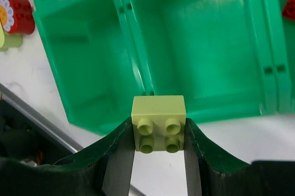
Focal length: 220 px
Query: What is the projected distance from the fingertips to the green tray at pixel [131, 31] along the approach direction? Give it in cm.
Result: Roughly 10.6 centimeters.
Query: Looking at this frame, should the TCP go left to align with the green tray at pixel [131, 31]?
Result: Yep.
